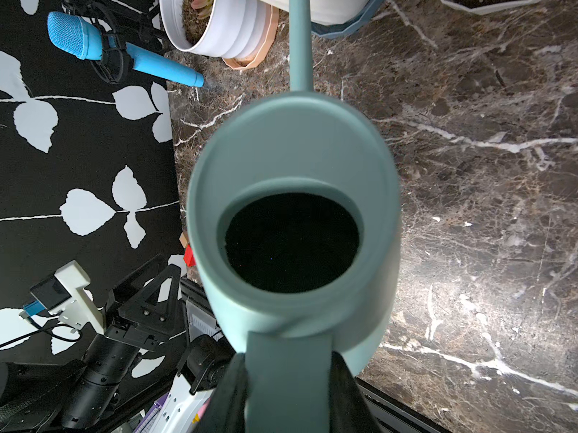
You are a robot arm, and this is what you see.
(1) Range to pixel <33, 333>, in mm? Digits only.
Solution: 483
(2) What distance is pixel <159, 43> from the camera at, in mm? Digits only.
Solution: 503
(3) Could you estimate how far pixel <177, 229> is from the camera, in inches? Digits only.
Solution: 28
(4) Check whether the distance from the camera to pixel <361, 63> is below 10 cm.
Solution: nope
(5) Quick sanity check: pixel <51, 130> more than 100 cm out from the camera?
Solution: nope
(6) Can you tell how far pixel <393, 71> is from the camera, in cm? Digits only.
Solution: 29
